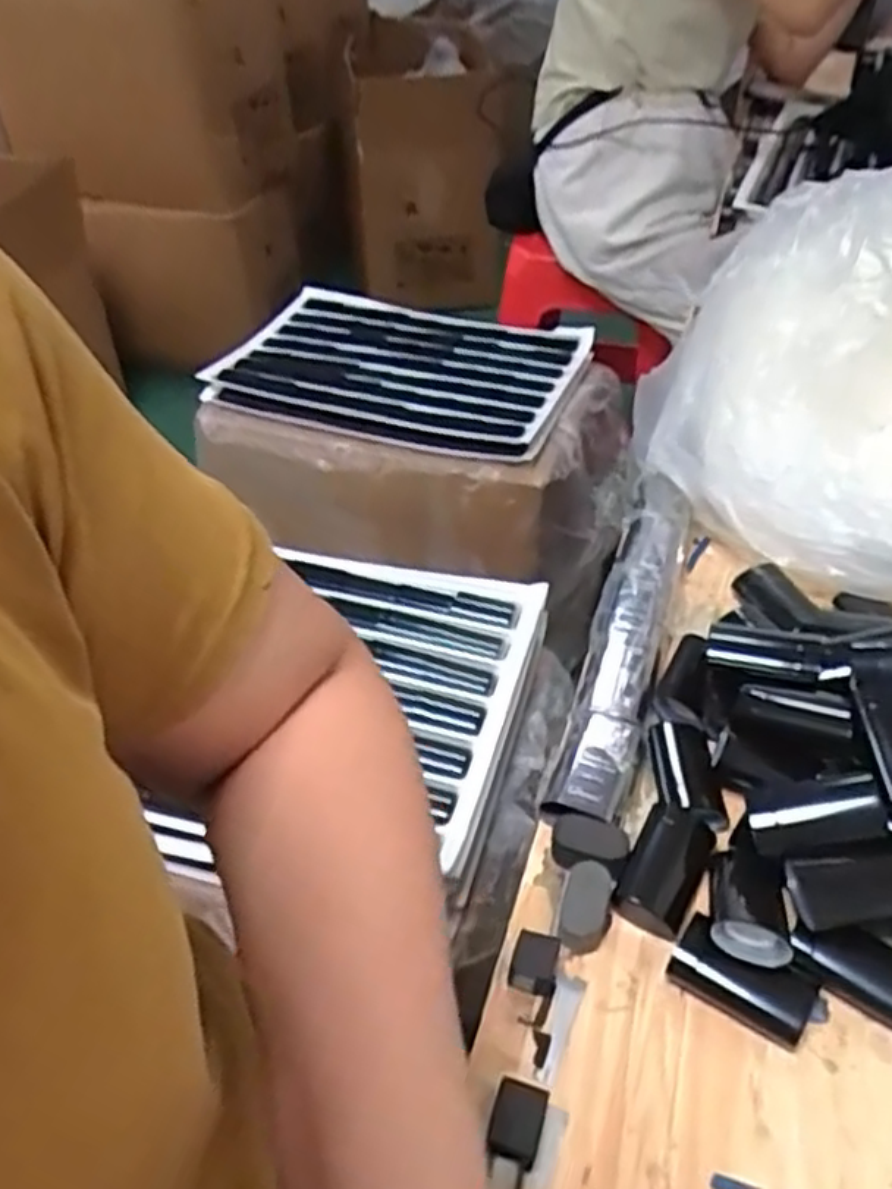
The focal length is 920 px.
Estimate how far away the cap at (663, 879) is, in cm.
43.2
